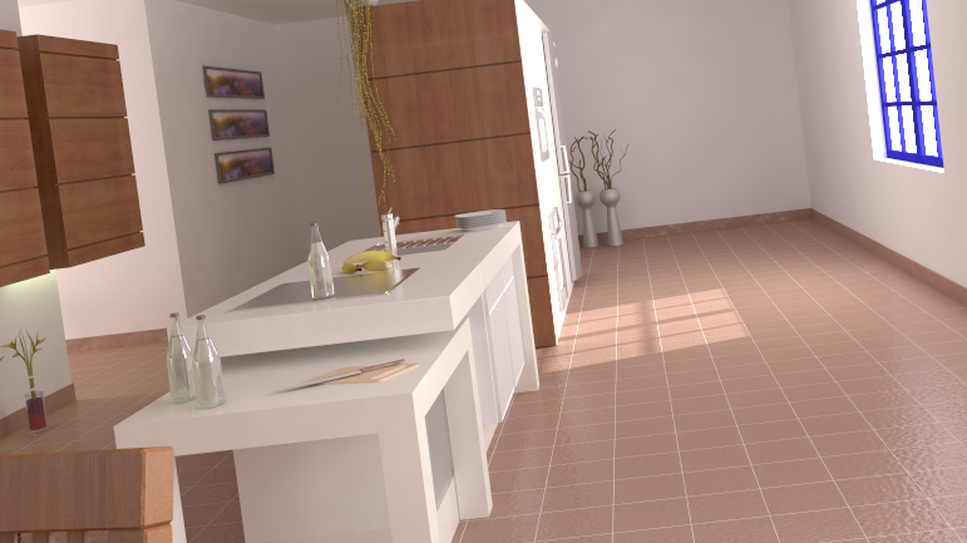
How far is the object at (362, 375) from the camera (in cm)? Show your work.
Endpoints: (307, 382), (417, 363)
Physical size: about 29.9 cm
Size in the image = sqrt((417 - 307)^2 + (382 - 363)^2) = 112 px
Focal length: about 1110 px
Depth = focal length * physical size / size in the image = 1110 * 29.9 / 112 = 296.3 cm
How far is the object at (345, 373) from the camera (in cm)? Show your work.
Endpoints: (281, 390), (413, 366)
Physical size: about 35.3 cm
Size in the image = sqrt((413 - 281)^2 + (390 - 366)^2) = 134 px
Depth = focal length * physical size / size in the image = 1110 * 35.3 / 134 = 292.4 cm
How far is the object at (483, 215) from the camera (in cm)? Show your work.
Endpoints: (455, 217), (505, 214)
Physical size: about 23.2 cm
Size in the image = sqrt((505 - 455)^2 + (217 - 214)^2) = 50 px
Depth = focal length * physical size / size in the image = 1110 * 23.2 / 50 = 515.0 cm
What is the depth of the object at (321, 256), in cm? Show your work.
Endpoints: (314, 222), (323, 298)
Physical size: about 23.4 cm
Size in the image = sqrt((323 - 314)^2 + (298 - 222)^2) = 77 px
Depth = focal length * physical size / size in the image = 1110 * 23.4 / 77 = 337.3 cm
